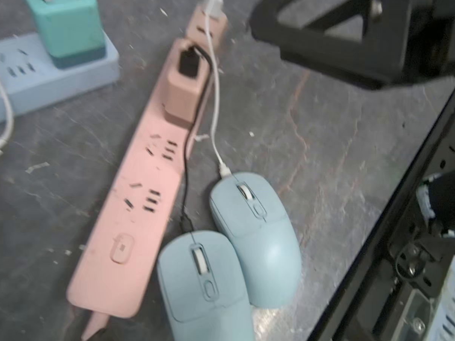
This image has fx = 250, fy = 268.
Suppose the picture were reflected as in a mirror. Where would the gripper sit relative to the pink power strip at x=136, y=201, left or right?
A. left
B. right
A. left
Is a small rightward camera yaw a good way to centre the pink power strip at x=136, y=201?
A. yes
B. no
B. no
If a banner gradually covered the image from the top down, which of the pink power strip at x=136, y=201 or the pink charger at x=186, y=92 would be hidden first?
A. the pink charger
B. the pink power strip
A. the pink charger
